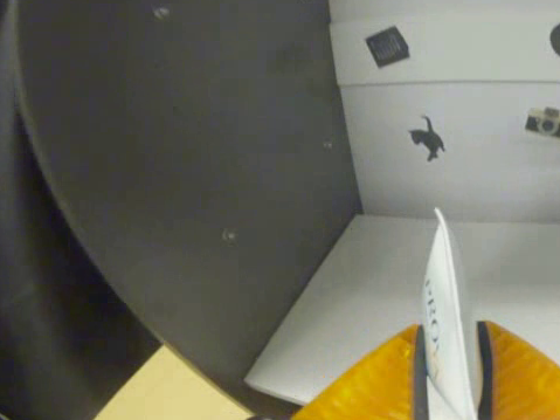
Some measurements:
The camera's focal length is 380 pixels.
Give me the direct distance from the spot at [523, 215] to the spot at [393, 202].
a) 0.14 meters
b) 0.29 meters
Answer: a
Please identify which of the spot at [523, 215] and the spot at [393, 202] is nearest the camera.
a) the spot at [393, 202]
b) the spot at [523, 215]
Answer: b
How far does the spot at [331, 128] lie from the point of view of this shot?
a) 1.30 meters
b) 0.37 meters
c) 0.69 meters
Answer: b
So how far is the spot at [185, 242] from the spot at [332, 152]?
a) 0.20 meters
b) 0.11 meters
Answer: a
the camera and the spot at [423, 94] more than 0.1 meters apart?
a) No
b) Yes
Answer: b
